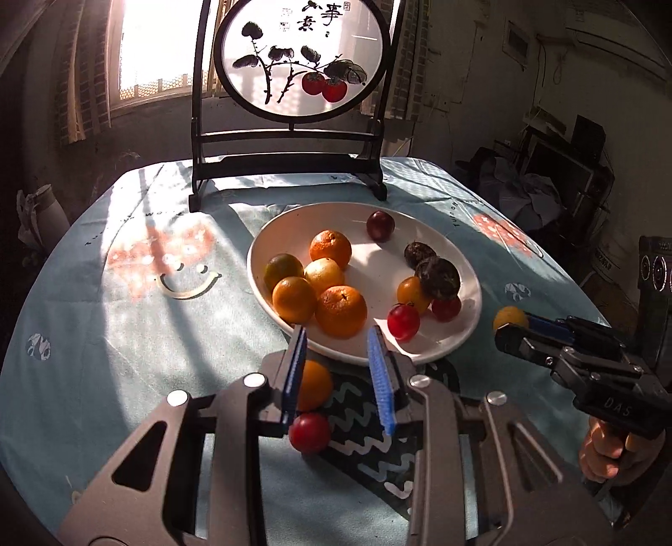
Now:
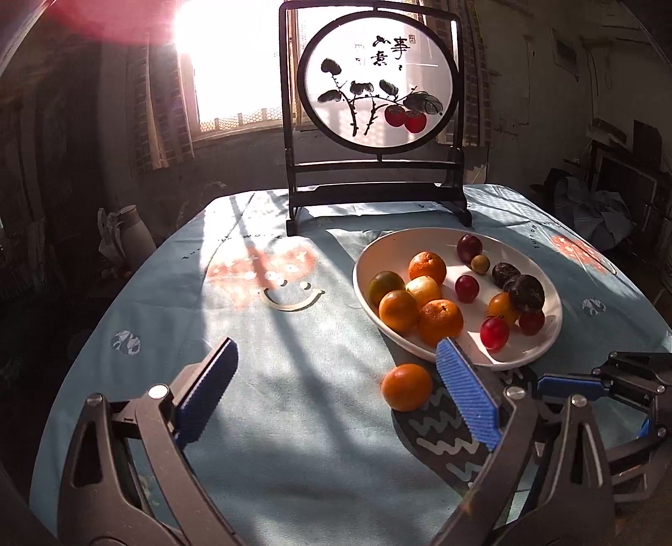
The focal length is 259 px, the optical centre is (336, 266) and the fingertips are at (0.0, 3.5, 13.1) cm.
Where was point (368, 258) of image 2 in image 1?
[267, 237]
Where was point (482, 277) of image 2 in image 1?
[393, 257]
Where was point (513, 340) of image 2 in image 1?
[425, 329]
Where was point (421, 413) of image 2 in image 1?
[325, 412]
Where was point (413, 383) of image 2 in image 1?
[313, 379]
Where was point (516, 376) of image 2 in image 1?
[430, 367]
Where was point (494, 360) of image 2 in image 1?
[404, 352]
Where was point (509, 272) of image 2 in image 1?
[423, 252]
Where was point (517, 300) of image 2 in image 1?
[430, 285]
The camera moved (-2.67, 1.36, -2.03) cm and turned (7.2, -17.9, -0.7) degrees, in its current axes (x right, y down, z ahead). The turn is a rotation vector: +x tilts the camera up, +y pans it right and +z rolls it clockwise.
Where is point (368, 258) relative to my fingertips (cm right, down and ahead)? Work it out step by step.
Same point in image 1: (267, 237)
Lens distortion: too large to triangulate
Depth by eye ≈ 31.8 cm
Right of the camera = (x − centre x) × depth ÷ focal length = (368 − 336) × 31.8 ÷ 259 = 3.9 cm
Down from the camera = (y − centre y) × depth ÷ focal length = (258 − 266) × 31.8 ÷ 259 = -1.0 cm
Offset = (right, down, depth) − fingertips = (3.9, -1.0, 31.8) − (0.0, 3.5, 13.1) = (3.9, -4.5, 18.7) cm
Is that point where the fingertips would close? no
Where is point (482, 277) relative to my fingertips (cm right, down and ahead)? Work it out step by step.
Same point in image 1: (393, 257)
Lens distortion: too large to triangulate
Depth by eye ≈ 30.9 cm
Right of the camera ≈ 19.7 cm
Down from the camera ≈ 1.5 cm
Offset = (right, down, depth) − fingertips = (19.7, 1.5, 30.9) − (0.0, 3.5, 13.1) = (19.7, -2.0, 17.8) cm
Is that point where the fingertips would close? no
